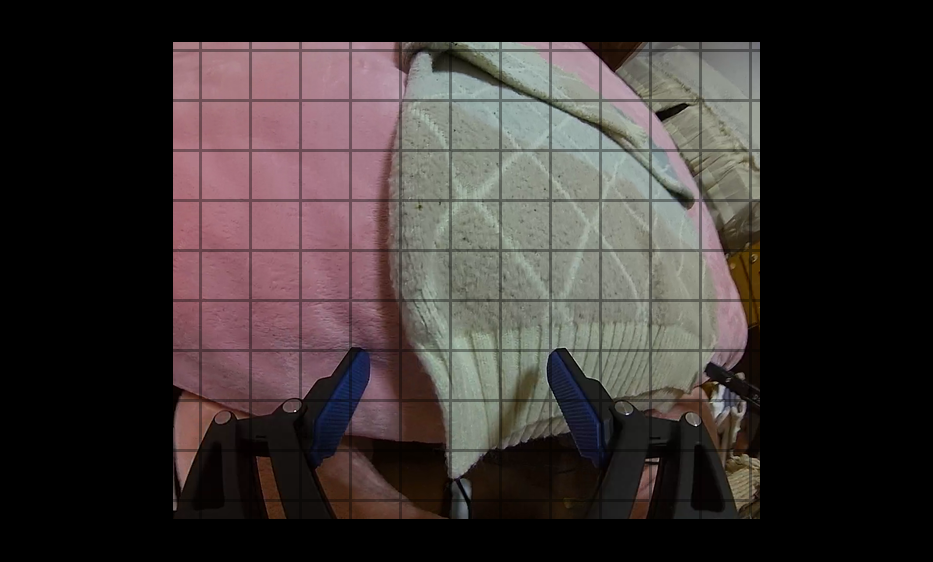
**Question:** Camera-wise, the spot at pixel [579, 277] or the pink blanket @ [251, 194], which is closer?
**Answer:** the pink blanket @ [251, 194]

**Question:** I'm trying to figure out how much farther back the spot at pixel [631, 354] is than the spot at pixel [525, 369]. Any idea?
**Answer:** 32 millimetres

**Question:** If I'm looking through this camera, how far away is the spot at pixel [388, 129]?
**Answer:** 140 millimetres

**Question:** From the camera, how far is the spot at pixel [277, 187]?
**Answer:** 102 millimetres

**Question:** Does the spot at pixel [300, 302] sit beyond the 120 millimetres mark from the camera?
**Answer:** nope

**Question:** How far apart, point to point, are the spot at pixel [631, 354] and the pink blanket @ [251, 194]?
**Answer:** 242 millimetres

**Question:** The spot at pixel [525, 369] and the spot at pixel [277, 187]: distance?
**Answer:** 150 millimetres

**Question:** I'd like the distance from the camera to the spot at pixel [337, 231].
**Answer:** 109 millimetres

